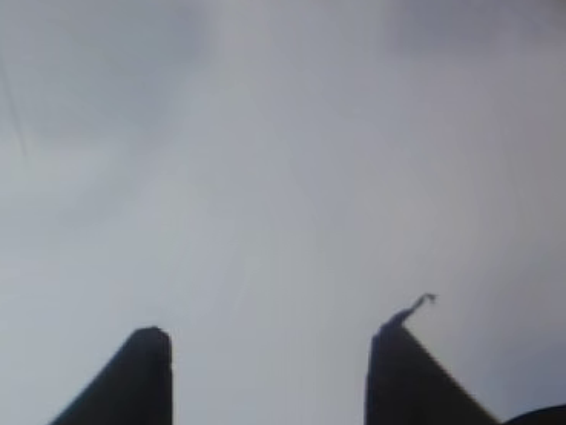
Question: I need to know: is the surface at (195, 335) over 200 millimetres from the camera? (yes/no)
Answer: Yes.

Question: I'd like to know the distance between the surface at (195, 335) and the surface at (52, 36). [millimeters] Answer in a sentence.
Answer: That's roughly 110 millimetres.

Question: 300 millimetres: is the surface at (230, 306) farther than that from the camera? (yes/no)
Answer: No.

